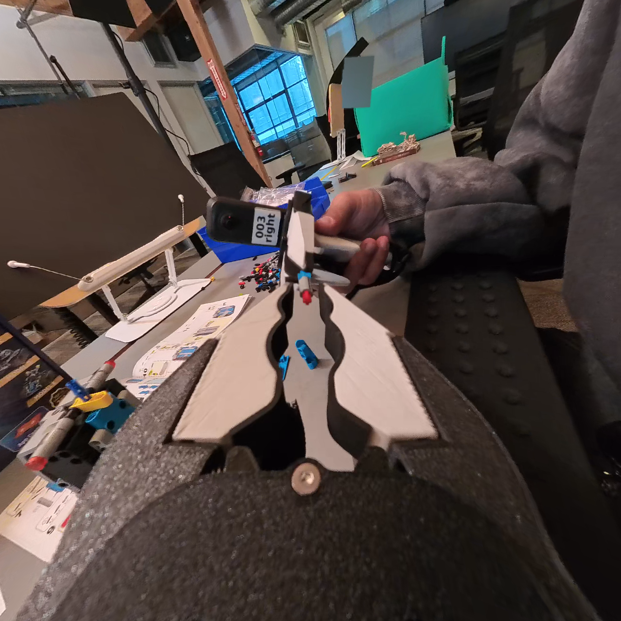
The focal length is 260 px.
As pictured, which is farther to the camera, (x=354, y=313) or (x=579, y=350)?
(x=579, y=350)

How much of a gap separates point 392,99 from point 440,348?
4.485ft

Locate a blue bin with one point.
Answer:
(242, 248)

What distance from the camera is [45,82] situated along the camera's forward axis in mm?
3015

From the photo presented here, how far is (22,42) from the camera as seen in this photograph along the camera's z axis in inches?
113.18

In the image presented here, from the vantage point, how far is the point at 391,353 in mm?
88

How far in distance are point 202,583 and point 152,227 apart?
60.2 centimetres

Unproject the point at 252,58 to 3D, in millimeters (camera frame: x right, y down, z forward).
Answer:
(-1063, -4648, 4798)

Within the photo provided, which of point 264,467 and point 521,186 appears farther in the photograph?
point 521,186

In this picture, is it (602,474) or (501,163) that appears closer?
(602,474)

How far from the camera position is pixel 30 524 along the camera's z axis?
0.798 ft

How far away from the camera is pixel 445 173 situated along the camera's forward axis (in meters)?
0.267

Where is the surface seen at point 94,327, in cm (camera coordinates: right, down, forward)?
(-217.5, 17.1, 262.4)

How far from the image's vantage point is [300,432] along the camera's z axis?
21.9 cm

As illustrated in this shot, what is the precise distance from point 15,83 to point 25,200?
4295 mm

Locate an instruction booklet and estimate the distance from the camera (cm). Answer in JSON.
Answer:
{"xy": [201, 322], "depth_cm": 46.0}

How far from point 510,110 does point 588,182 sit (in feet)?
4.348

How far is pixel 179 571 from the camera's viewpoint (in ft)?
0.133

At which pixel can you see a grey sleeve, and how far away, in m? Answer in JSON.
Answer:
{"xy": [303, 285], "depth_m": 0.151}

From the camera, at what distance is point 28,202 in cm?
41.5
